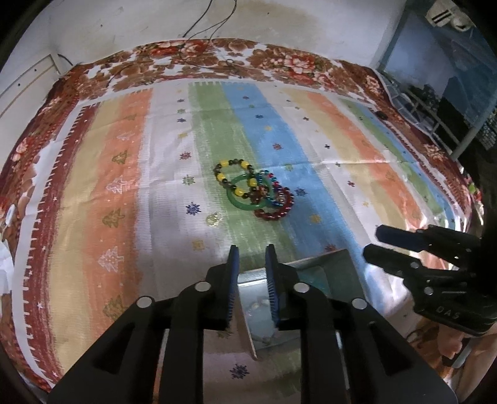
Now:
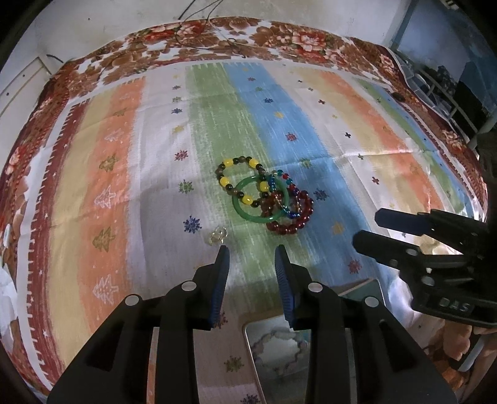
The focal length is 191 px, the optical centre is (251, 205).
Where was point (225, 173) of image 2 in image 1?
[221, 171]
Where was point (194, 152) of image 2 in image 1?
[196, 154]
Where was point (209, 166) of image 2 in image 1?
[208, 166]
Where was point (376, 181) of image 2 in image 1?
[352, 184]
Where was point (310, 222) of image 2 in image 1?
[291, 212]
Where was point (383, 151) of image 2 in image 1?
[360, 160]
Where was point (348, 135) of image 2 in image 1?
[327, 147]
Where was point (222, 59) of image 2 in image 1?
[221, 79]
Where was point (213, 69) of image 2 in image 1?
[213, 86]
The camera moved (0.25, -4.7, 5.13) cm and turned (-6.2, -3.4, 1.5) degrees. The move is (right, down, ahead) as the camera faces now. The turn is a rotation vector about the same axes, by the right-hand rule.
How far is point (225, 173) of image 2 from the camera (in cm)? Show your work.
In image 1: (221, 171)
Lens distortion: small
Corrected for the turn = (221, 171) rotated by (6.2, 3.4, -1.5) degrees = (231, 150)
Disparity in y = 150 - 173 = -23 px
Pixels from centre = 150 - 205 = -55 px
Depth = (focal length * move down - pixels from centre * move ahead) / disparity = (191 * (-4.7) - (-55) * 5.13) / (-23) = (-897.7 - (-282.15)) / (-23) = -615.55 / (-23) = 26.8 cm
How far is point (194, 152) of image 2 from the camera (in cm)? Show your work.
In image 1: (196, 154)
Lens distortion: small
Corrected for the turn = (196, 154) rotated by (6.2, 3.4, -1.5) degrees = (205, 133)
Disparity in y = 133 - 152 = -19 px
Pixels from centre = 133 - 205 = -72 px
Depth = (focal length * move down - pixels from centre * move ahead) / disparity = (191 * (-4.7) - (-72) * 5.13) / (-19) = (-897.7 - (-369.36)) / (-19) = -528.34 / (-19) = 27.8 cm
